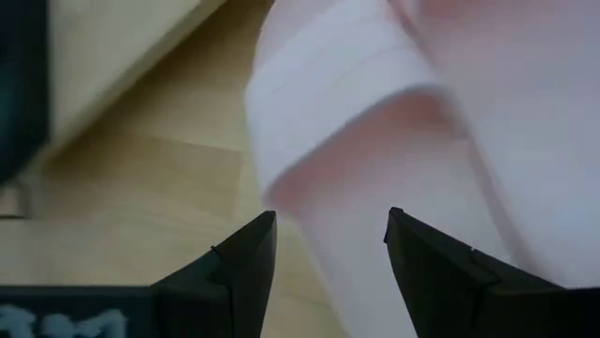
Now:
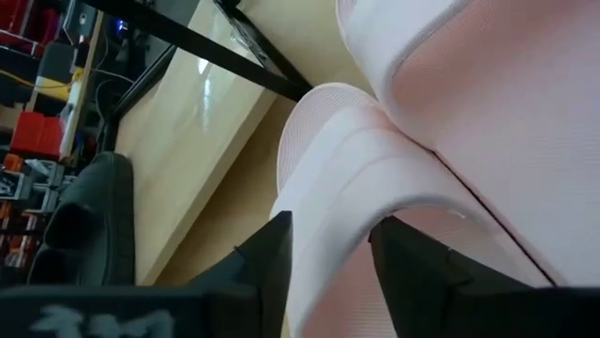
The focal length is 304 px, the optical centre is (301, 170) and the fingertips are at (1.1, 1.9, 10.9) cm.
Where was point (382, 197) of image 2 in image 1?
[394, 84]
